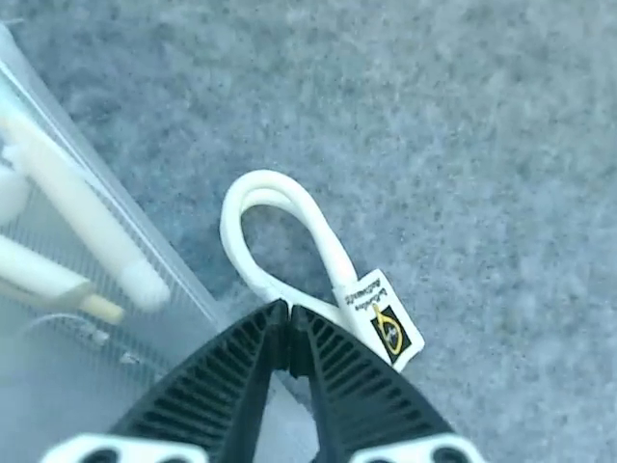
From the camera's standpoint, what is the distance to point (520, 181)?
15.5cm

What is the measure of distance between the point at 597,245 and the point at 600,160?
32 millimetres

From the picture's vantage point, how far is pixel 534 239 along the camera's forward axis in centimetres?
15.1

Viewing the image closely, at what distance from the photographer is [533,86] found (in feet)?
0.53

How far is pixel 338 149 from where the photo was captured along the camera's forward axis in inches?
6.14

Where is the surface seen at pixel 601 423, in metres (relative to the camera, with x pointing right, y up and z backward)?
(0.091, -0.062, -0.140)

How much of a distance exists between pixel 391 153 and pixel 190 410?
0.11 meters

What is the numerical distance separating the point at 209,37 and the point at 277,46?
0.083 ft

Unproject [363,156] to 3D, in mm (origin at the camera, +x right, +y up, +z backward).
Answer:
(16, 27, -156)

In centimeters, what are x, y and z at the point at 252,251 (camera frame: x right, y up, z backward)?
(-2.3, -0.6, -14.3)

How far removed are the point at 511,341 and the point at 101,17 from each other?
18.6 cm

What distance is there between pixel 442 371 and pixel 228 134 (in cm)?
10.9

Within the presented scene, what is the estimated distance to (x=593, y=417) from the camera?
0.461 ft

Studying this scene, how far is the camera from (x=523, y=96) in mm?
162

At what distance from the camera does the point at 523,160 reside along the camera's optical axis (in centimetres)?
15.7

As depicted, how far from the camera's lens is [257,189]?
0.14 meters

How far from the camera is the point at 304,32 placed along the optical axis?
164 millimetres

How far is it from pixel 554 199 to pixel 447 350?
0.217ft
